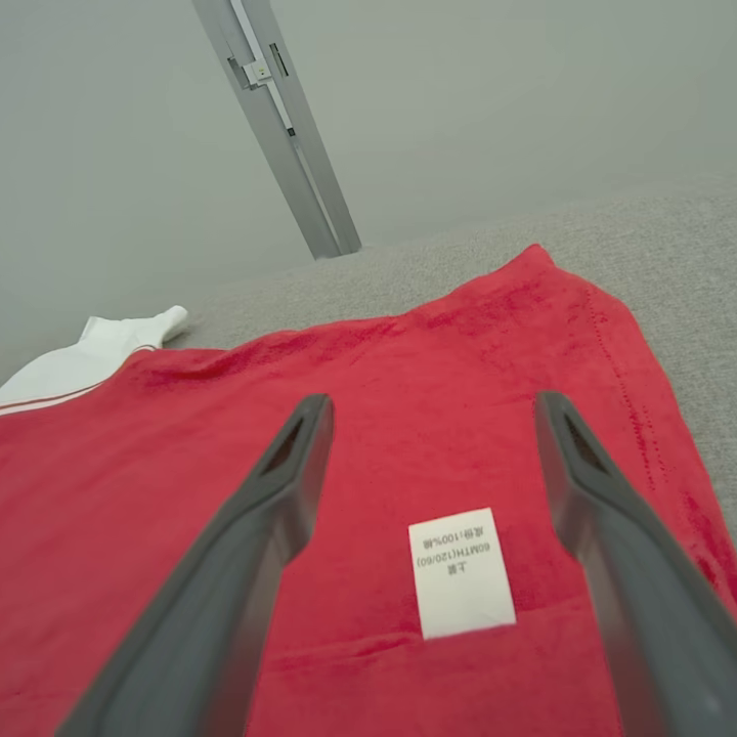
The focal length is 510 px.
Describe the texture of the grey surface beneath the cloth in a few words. fine, speckled and fabric-like
From this photo, how wide is the label at (462,574)? Answer in a sentence. To fit around the label at (462,574), the fingers should spread 27 millimeters.
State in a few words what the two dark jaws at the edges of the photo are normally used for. grasping and holding objects
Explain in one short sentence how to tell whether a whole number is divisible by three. A whole number is divisible by three if the sum of its digits is divisible by three.
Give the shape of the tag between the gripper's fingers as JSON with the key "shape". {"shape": "rectangle"}
Tell me the distance from the camera to the label at (462,574). Answer in a sentence. Measured from the camera, the label at (462,574) is 148 millimeters away.
